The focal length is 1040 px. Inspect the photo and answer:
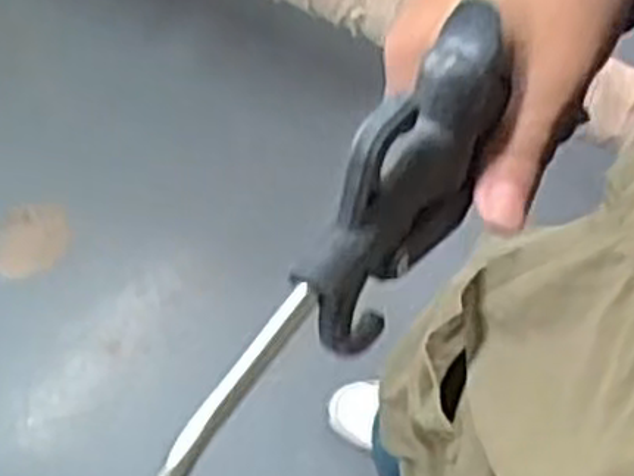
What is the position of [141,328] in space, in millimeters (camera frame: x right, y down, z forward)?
(-221, 114, 1312)

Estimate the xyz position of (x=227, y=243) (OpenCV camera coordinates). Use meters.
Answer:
(-0.115, 0.007, 1.335)

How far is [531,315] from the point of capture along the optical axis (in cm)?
29.1

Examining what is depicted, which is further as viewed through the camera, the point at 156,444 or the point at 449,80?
the point at 156,444

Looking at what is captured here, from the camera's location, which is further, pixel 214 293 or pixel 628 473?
pixel 214 293

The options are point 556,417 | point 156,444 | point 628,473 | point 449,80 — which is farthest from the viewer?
point 156,444

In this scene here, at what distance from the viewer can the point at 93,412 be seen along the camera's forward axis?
1.301 m

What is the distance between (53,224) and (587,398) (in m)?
1.128

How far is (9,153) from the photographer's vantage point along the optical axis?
4.454ft

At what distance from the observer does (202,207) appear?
4.422ft

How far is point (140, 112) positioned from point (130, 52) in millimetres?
83

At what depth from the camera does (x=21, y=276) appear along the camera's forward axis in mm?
1276

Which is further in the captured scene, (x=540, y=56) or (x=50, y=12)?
(x=50, y=12)

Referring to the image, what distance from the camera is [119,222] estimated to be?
132.9 centimetres

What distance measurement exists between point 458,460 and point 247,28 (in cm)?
104.4

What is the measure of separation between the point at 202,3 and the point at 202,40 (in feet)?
0.163

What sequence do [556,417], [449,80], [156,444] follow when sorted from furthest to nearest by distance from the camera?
[156,444] → [449,80] → [556,417]

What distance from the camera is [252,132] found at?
54.40 inches

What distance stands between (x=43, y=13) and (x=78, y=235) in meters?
0.316

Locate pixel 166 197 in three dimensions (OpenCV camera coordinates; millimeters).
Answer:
(-194, -52, 1352)

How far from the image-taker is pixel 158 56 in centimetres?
139.9

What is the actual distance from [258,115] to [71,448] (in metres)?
0.494

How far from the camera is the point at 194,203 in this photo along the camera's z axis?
53.17 inches
